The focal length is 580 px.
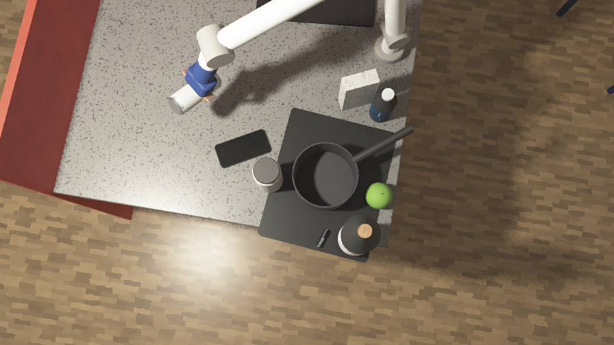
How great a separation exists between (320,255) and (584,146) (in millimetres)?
1143

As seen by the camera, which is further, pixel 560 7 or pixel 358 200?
pixel 560 7

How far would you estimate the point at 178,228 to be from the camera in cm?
226.4

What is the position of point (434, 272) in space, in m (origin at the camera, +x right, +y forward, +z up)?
(0.489, 2.235, -0.386)

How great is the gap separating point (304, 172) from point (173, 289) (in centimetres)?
93.7

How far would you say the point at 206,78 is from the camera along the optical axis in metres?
1.299

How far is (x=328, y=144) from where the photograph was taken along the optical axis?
1508 millimetres

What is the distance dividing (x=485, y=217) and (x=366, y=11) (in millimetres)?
1035

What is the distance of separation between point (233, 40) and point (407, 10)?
2.251ft

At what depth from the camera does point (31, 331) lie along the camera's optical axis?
219.6 centimetres

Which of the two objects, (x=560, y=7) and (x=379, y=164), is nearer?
(x=379, y=164)

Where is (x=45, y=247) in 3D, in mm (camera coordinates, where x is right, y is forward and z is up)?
(-1013, 2251, -291)

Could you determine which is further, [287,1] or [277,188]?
[277,188]

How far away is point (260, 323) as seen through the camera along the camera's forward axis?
2202 mm

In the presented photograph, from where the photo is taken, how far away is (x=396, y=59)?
63.08 inches

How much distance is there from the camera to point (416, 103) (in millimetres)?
2353

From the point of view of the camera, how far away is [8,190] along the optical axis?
7.513 feet
